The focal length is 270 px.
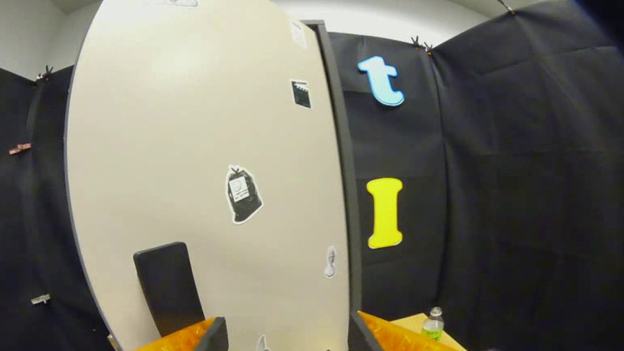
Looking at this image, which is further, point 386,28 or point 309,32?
point 386,28

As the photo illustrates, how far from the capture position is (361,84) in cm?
108.4

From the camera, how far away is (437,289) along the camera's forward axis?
1.119 m

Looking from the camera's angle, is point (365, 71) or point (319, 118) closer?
point (319, 118)

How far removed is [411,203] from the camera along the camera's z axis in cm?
110.0

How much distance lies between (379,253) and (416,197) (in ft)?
1.059

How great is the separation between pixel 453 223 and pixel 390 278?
0.413 metres

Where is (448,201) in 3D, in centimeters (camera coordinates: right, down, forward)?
(63.9, 11.7, 112.8)

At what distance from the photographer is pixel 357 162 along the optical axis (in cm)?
107.3

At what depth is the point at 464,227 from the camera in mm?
1065

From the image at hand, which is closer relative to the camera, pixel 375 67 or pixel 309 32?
pixel 309 32

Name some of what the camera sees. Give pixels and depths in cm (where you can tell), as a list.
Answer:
- little bottle (431, 324): 58.2 cm
- pale shoe cabinet door (197, 171)
- dark handle (170, 289)

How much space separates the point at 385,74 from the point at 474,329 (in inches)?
56.19

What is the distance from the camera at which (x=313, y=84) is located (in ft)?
1.263

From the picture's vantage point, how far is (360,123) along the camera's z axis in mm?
1080

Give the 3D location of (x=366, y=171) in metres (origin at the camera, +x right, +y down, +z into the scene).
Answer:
(0.221, -0.020, 1.076)

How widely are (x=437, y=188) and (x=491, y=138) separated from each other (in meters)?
0.366

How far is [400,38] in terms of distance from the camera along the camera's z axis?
1.156m
